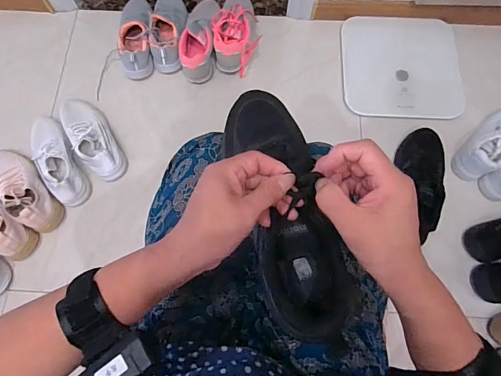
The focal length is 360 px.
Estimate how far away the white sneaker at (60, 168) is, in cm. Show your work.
Edge pixels: (35, 121), (81, 205)
Physical span across the view ≈ 23.3 cm
Span in pixels = √((81 - 35)² + (205 - 121)²) = 96 px
Depth = focal length × physical span / span in pixels = 360 × 23.3 / 96 = 87.4 cm
